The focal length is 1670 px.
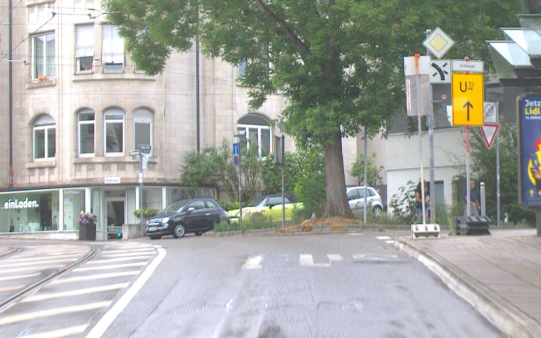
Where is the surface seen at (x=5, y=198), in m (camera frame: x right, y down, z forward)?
(-11.91, 1.31, 75.10)

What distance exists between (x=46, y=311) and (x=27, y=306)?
0.76 m

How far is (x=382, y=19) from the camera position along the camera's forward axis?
4562 cm

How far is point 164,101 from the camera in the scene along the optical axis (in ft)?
237

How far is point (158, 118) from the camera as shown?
254 ft

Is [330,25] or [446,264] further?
[330,25]

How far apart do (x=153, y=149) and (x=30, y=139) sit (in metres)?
7.05

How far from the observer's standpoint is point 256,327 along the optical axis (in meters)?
14.4

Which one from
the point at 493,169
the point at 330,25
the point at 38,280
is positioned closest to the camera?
the point at 38,280

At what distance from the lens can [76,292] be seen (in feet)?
59.3

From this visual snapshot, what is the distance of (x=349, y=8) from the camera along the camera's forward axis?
46.9 metres

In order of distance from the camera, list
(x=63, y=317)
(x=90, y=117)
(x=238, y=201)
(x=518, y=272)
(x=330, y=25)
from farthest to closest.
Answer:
(x=90, y=117), (x=238, y=201), (x=330, y=25), (x=518, y=272), (x=63, y=317)

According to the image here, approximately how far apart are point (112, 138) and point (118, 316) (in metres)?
57.0

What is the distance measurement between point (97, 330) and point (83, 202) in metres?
58.4

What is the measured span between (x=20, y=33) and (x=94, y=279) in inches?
2269

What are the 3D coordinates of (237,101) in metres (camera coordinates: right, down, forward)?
(-1.47, -2.99, 74.07)

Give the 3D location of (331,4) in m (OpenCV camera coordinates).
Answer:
(1.86, -4.96, 50.46)

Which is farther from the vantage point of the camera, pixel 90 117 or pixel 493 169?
pixel 90 117

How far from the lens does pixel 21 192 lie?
7395cm

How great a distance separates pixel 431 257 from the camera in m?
23.0

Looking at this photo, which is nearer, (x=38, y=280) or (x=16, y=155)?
(x=38, y=280)

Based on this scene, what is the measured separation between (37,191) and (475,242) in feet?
168

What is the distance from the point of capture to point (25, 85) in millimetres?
75932
